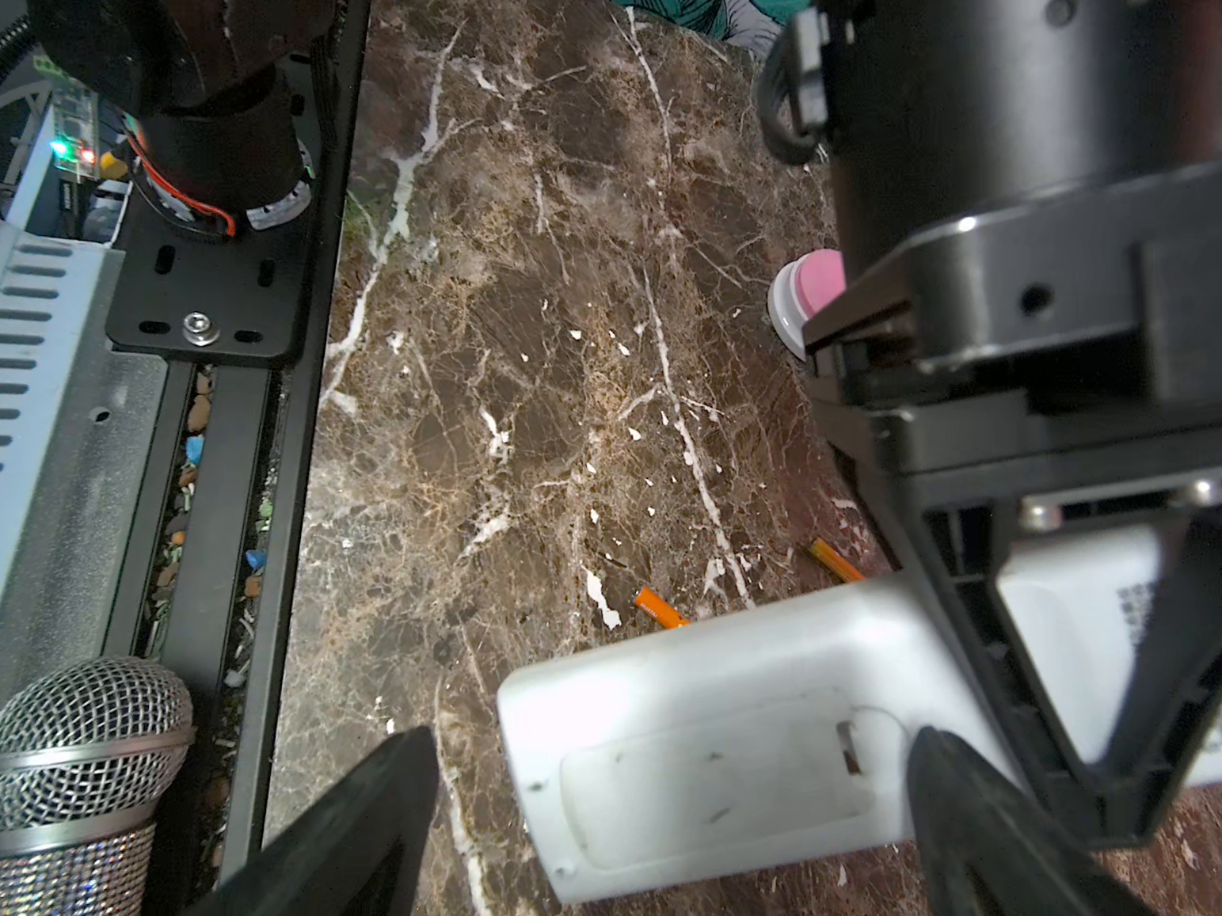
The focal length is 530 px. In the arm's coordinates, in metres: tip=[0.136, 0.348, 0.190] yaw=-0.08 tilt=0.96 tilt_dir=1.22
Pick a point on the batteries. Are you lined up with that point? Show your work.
Batteries: at (660, 610)
Going straight down, the gripper lands at: (636, 759)
Offset right in the picture ≈ 0.064 m
Offset up in the picture ≈ 0.057 m
Picture right, in the arm's axes = (cos(yaw), sin(yaw)) = (cos(-0.08), sin(-0.08)) = (0.997, -0.080)
Picture up, in the arm's axes = (-sin(yaw), cos(yaw)) = (0.080, 0.997)
Move = offset right × picture right + offset up × picture up = 0.064 × (0.997, -0.080) + 0.057 × (0.080, 0.997) = (0.068, 0.052) m
Target = tip + move = (0.136, 0.348) + (0.068, 0.052) = (0.204, 0.400) m
Length of the move = √(0.068² + 0.052²) = 0.086 m
Lined up (within 0.02 m)? 0.086 ≥ 0.02, so no
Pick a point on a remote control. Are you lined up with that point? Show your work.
Remote control: at (778, 640)
Going straight down, the gripper lands at: (636, 759)
Offset right in the picture ≈ 0.024 m
Offset up in the picture ≈ 0.020 m
Picture right, in the arm's axes = (cos(yaw), sin(yaw)) = (cos(-0.08), sin(-0.08)) = (0.997, -0.080)
Picture up, in the arm's axes = (-sin(yaw), cos(yaw)) = (0.080, 0.997)
Move = offset right × picture right + offset up × picture up = 0.024 × (0.997, -0.080) + 0.020 × (0.080, 0.997) = (0.026, 0.018) m
Target = tip + move = (0.136, 0.348) + (0.026, 0.018) = (0.162, 0.366) m
Length of the move = √(0.026² + 0.018²) = 0.032 m
Lined up (within 0.02 m)? 0.032 ≥ 0.02, so no
